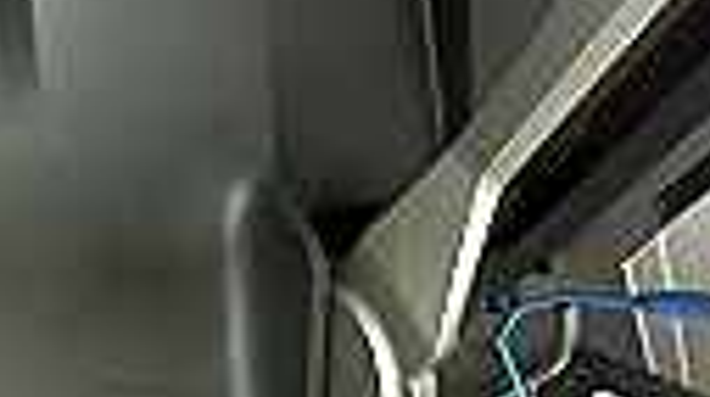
From where this photo was taken, how far away is the point at 461,237 in m? 0.239 m.
Need depth of the point at 394,220 from the camera. In m, please. 0.263 m.
What's the z-distance of the point at 259,310 from the camera in m? 0.284 m.
